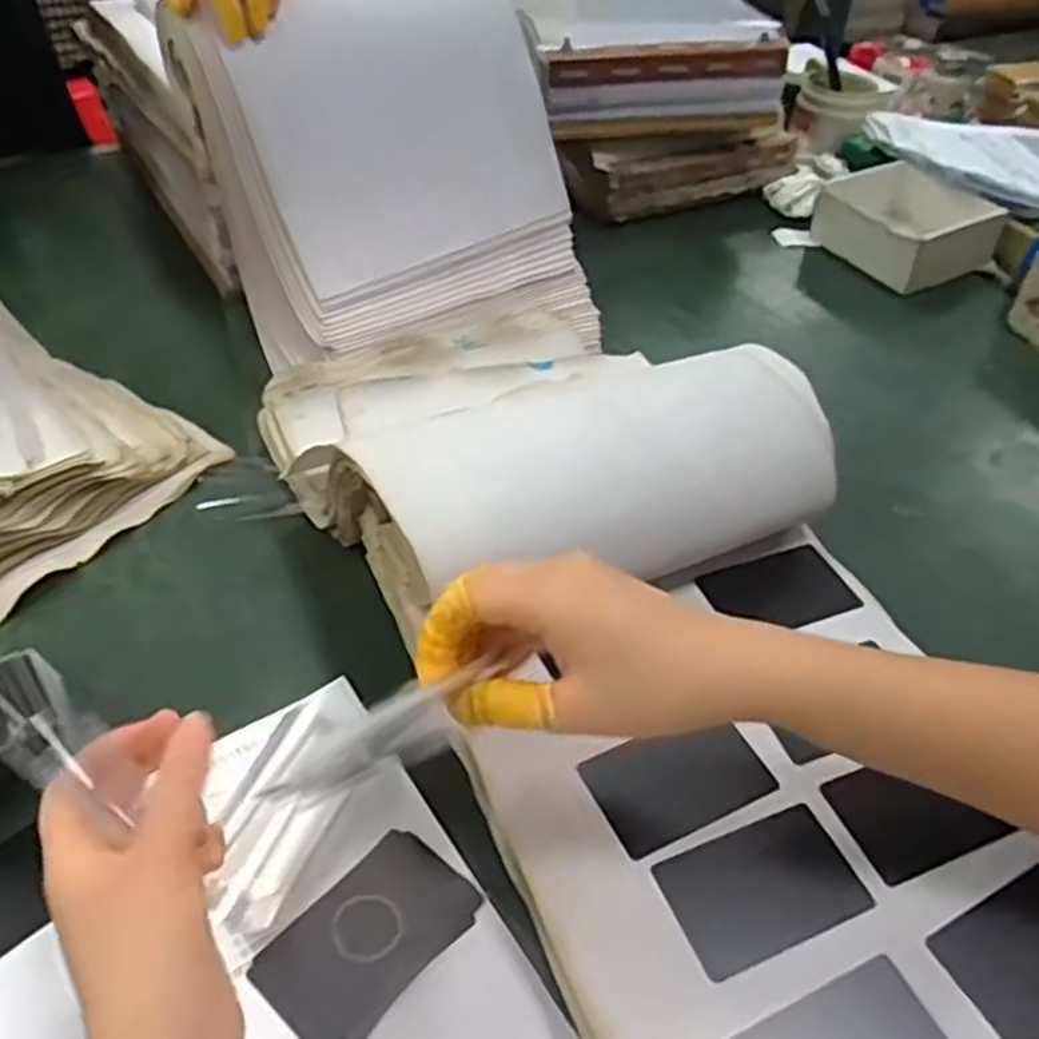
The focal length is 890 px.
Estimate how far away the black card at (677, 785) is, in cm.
43.6
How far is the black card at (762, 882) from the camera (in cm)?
39.9
